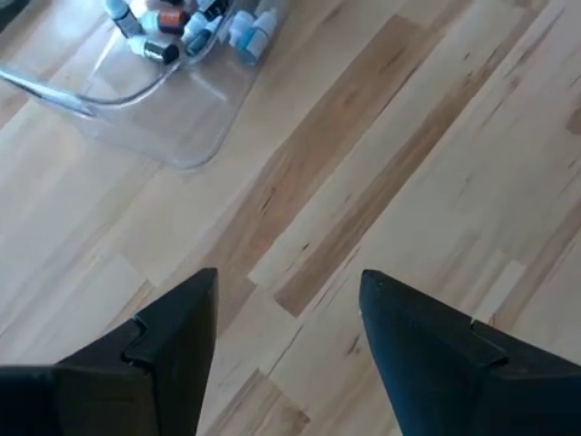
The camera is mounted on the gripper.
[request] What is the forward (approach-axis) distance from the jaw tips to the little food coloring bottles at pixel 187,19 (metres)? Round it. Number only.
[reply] 0.28
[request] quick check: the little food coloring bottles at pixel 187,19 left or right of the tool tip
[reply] left
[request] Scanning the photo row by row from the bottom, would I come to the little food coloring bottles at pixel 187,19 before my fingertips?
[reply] no
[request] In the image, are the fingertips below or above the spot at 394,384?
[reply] above
